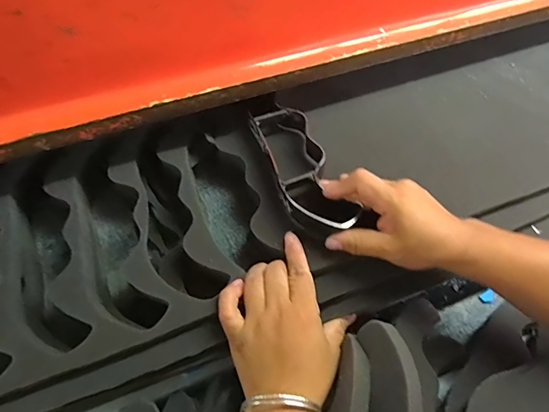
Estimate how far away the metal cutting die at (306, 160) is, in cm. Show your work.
Opposite edges: (266, 112), (338, 230)
Physical size ≈ 14.4 cm
Apparent size = √((338 − 266)² + (230 − 112)²) = 138 px
Focal length ≈ 410 px
Distance = focal length × physical size / apparent size = 410 × 14.4 / 138 = 42.8 cm
